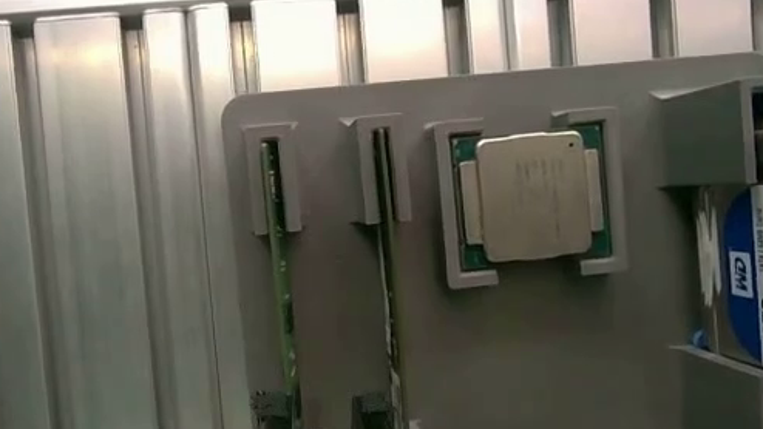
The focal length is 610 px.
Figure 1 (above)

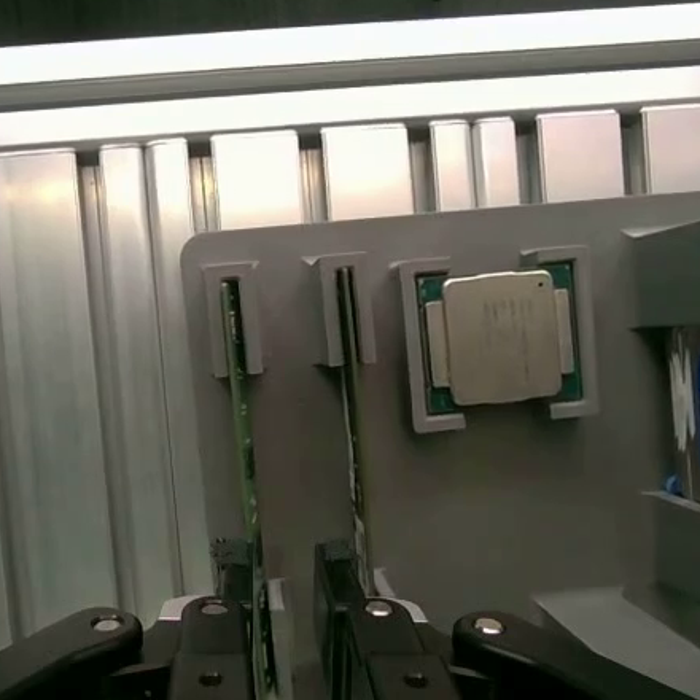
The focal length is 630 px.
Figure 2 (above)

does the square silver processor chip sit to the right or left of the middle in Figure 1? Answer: right
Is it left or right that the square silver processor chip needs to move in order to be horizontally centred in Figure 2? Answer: left
